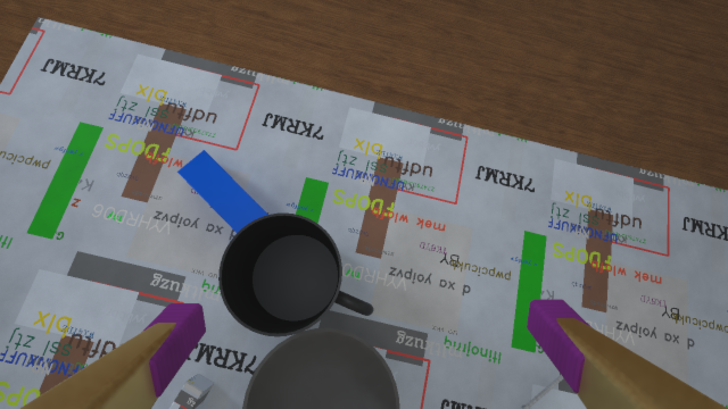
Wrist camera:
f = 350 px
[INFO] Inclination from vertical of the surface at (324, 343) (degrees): 44°
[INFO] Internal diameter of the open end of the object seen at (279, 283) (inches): 3 inches
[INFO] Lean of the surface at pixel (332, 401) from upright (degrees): 90°
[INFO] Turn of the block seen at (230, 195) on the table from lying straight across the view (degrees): 44°
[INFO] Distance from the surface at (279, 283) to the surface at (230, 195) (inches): 4 inches
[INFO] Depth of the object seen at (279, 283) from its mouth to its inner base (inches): 4 inches
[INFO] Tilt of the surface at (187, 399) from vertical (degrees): 90°
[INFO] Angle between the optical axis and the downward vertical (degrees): 14°
